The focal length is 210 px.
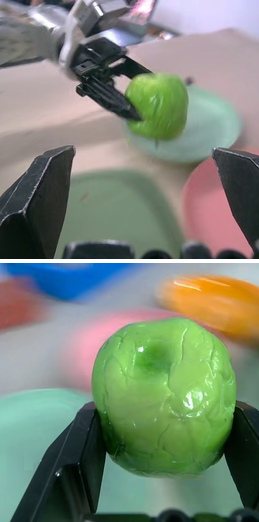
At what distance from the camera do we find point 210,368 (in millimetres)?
68

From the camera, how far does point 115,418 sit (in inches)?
2.83

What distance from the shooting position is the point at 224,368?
71mm

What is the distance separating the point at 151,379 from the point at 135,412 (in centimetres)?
1.2

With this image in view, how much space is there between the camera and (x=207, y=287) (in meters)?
0.399

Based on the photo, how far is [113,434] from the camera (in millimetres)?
76

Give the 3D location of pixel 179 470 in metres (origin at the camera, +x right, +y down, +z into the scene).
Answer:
(0.018, 0.028, 0.074)

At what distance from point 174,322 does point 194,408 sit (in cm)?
3.3

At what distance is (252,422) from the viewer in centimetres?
6.8

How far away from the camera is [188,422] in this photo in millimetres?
65

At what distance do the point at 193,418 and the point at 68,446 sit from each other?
3.9 centimetres

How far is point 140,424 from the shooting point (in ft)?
0.223

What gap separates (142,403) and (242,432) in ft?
0.120

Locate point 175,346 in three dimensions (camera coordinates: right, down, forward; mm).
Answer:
(16, -16, 71)

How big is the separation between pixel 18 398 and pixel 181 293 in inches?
12.22

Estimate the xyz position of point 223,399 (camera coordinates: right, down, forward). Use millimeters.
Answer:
(32, 2, 69)

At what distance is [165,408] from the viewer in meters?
0.065
